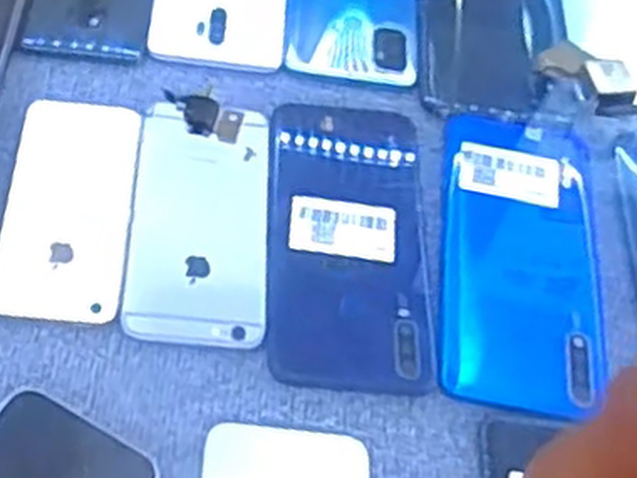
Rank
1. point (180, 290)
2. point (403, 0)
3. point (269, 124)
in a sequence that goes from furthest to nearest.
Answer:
point (403, 0), point (269, 124), point (180, 290)

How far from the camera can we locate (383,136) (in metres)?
0.54

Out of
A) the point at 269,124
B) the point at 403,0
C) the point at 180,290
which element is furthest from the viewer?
the point at 403,0

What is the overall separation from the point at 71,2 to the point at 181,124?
106 mm

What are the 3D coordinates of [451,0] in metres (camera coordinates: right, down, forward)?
(0.075, -0.137, 0.584)

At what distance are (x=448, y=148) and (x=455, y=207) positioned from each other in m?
0.04

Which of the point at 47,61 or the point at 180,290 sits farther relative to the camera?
the point at 47,61

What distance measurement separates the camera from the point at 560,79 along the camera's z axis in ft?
1.89

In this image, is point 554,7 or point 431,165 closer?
point 431,165

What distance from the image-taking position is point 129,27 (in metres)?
0.54

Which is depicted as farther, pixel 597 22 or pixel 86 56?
pixel 597 22

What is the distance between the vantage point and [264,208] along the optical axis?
0.50m

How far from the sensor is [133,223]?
482 mm

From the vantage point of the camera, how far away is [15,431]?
0.41 metres

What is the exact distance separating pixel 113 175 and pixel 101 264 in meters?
0.05

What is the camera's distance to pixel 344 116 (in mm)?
545

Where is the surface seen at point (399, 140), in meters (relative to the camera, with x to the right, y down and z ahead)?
(0.041, -0.053, 0.538)

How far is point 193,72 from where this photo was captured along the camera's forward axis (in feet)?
1.77

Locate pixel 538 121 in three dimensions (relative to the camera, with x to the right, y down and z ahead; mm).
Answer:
(117, -64, 561)

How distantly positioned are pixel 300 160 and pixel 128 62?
0.11 metres

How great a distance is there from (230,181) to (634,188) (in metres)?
0.21

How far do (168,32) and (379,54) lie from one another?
0.384ft

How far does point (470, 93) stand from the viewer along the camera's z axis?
56.4cm
